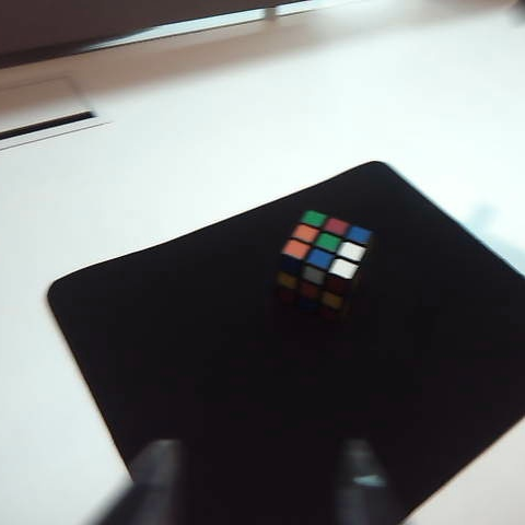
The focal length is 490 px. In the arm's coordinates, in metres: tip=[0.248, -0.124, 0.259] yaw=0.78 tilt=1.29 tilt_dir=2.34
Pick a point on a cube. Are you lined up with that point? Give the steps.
Cube: pixel (324, 259)
Where the gripper would land if lowered vertically: below the picture
Error right in the picture ≈ 0.029 m
Error up in the picture ≈ 0.221 m
Picture right, in the arm's axes = (cos(yaw), sin(yaw)) = (cos(0.78), sin(0.78)) = (0.711, 0.703)
Picture up, in the arm's axes = (-sin(yaw), cos(yaw)) = (-0.703, 0.711)
Move = error right × picture right + error up × picture up = 0.029 × (0.711, 0.703) + 0.221 × (-0.703, 0.711) = (-0.135, 0.178) m
Goal = tip + move = (0.248, -0.124) + (-0.135, 0.178) = (0.113, 0.054) m
Length of the move = √((-0.135)² + 0.178²) = 0.223 m
Lined up (within 0.02 m)? 0.223 ≥ 0.02, so no
